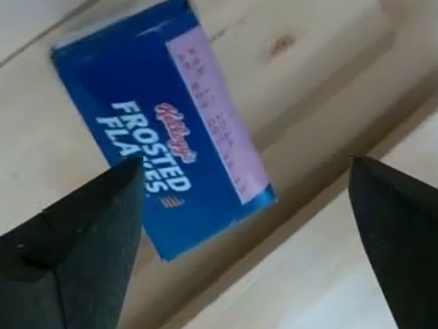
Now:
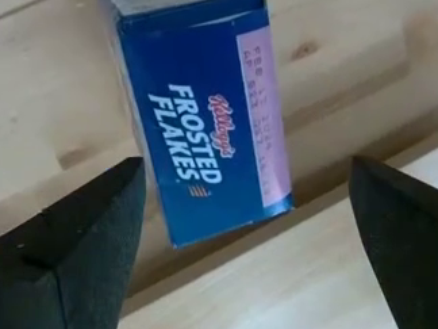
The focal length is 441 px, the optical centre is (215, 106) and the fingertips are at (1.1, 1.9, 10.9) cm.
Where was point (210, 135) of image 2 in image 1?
[166, 144]
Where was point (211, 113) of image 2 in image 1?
[162, 122]
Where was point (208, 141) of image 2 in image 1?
[167, 150]
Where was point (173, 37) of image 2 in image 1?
[106, 57]
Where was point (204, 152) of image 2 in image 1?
[166, 161]
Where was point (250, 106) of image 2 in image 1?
[200, 107]
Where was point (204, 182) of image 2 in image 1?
[174, 191]
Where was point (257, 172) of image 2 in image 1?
[226, 171]
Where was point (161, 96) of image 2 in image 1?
[108, 117]
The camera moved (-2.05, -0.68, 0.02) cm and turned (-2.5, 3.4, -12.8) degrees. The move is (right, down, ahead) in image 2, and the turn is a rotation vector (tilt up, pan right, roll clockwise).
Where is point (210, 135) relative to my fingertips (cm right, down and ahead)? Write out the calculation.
Match in image 1: (166, 144)
Lens distortion: small
With the camera's turn undone = (166, 144) rotated by (2.5, -3.4, 12.8) degrees = (135, 110)
Shift in x = 135 − 210 = -75 px
Pixels from centre = 135 − 215 = -80 px
Depth = (focal length × move right − pixels from centre × move ahead) ÷ shift = (441 × (-2.05) − (-80) × 0.02) ÷ (-75) = (-904.05 − (-1.6)) ÷ (-75) = -902.45 ÷ (-75) = 12.0 cm
Right of the camera = (x − centre x) × depth ÷ focal length = (210 − 215) × 12.0 ÷ 441 = -0.1 cm
Down from the camera = (y − centre y) × depth ÷ focal length = (135 − 106) × 12.0 ÷ 441 = 0.8 cm
From the fingertips = (right, down, depth) − fingertips = (-0.1, 0.8, 12.0) − (1.1, 1.9, 10.9) = (-1.2, -1.1, 1.1) cm
Is that point where the fingertips would close? maybe
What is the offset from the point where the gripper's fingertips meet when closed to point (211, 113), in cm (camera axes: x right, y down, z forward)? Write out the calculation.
Match in image 1: (162, 122)
Lens distortion: small
With the camera's turn undone = (162, 122) rotated by (2.5, -3.4, 12.8) degrees = (135, 88)
Shift in x = 135 − 211 = -76 px
Pixels from centre = 135 − 215 = -80 px
Depth = (focal length × move right − pixels from centre × move ahead) ÷ shift = (441 × (-2.05) − (-80) × 0.02) ÷ (-76) = (-904.05 − (-1.6)) ÷ (-76) = -902.45 ÷ (-76) = 11.9 cm
Right of the camera = (x − centre x) × depth ÷ focal length = (211 − 215) × 11.9 ÷ 441 = -0.1 cm
Down from the camera = (y − centre y) × depth ÷ focal length = (113 − 106) × 11.9 ÷ 441 = 0.2 cm
From the fingertips = (right, down, depth) − fingertips = (-0.1, 0.2, 11.9) − (1.1, 1.9, 10.9) = (-1.2, -1.7, 1.0) cm
Is that point where the fingertips would close? no
